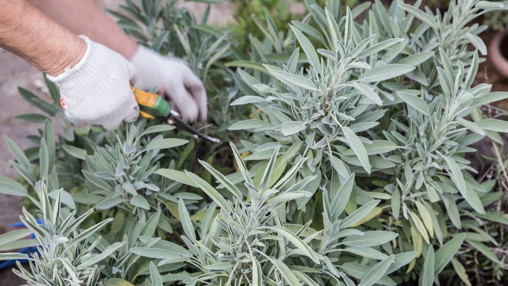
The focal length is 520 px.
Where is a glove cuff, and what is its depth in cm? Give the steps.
Pixel: (76, 66)
Edge pixels: (56, 82), (91, 41)
Size in the image = sqrt((91 - 56)**2 + (82 - 41)**2) = 54 px
Physical size ~ 6.4 cm
Distance from the camera = focal length * physical size / size in the image = 520 * 6.4 / 54 = 61.6 cm
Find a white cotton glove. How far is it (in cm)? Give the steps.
Pixel: (99, 87)
Edge pixels: (80, 35), (125, 121)
Size in the image = sqrt((125 - 80)**2 + (121 - 35)**2) = 97 px
Physical size ~ 11.8 cm
Distance from the camera = focal length * physical size / size in the image = 520 * 11.8 / 97 = 63.3 cm
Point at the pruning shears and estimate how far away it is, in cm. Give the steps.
Pixel: (165, 112)
Edge pixels: (130, 86), (218, 142)
Size in the image = sqrt((218 - 130)**2 + (142 - 86)**2) = 104 px
Physical size ~ 13.0 cm
Distance from the camera = focal length * physical size / size in the image = 520 * 13.0 / 104 = 65.0 cm
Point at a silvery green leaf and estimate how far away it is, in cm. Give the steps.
Pixel: (384, 72)
Edge pixels: (358, 78), (414, 66)
Size in the image = sqrt((414 - 358)**2 + (78 - 66)**2) = 57 px
Physical size ~ 5.9 cm
Distance from the camera = focal length * physical size / size in the image = 520 * 5.9 / 57 = 53.8 cm
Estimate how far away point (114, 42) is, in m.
0.735
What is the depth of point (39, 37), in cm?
60.3
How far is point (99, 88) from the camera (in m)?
0.638
